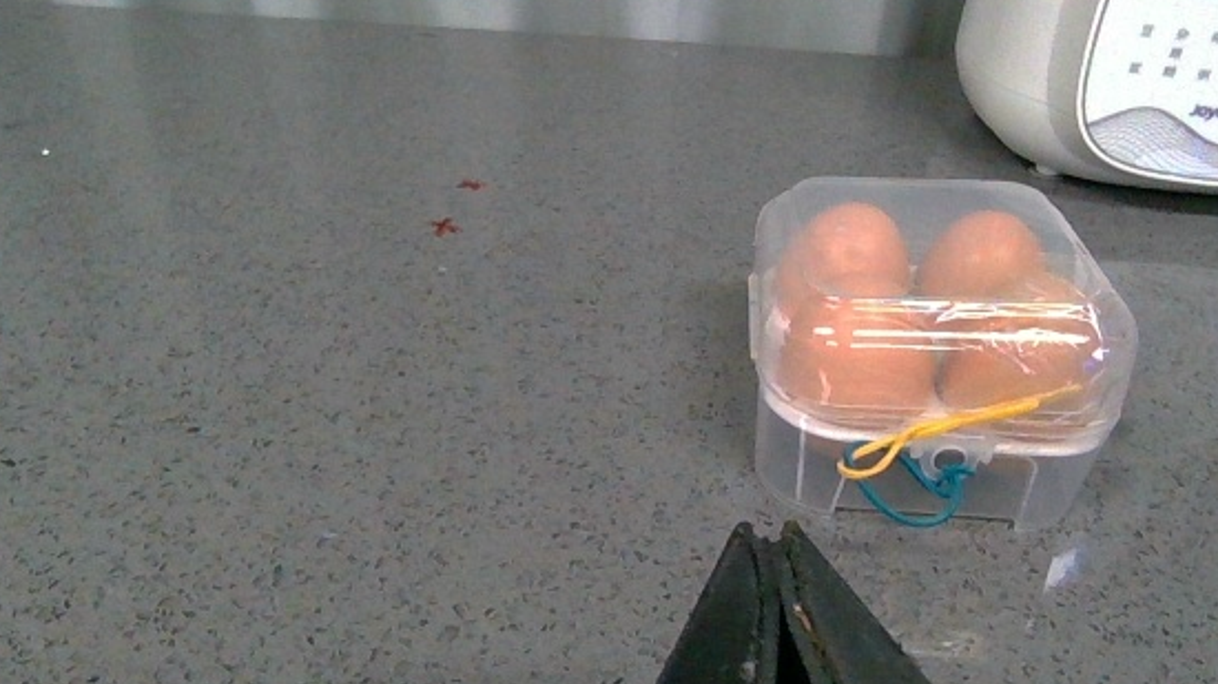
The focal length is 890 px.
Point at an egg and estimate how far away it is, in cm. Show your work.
Location: (988, 251)
Opposite edges: (926, 254), (1041, 254)
Size in the image = 1041 − 926 = 115 px
Physical size ≈ 3.4 cm
Depth = focal length × physical size / size in the image = 890 × 3.4 / 115 = 26.3 cm
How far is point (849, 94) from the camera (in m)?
0.592
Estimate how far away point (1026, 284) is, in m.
0.236
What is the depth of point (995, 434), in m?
0.229
